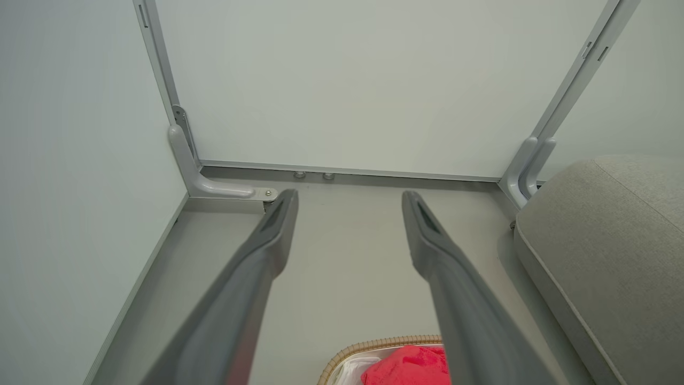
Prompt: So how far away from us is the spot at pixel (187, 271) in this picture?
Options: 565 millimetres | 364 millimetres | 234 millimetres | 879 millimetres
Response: 565 millimetres

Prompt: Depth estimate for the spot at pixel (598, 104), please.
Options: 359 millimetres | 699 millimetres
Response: 699 millimetres

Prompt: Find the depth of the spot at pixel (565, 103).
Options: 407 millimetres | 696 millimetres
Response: 696 millimetres

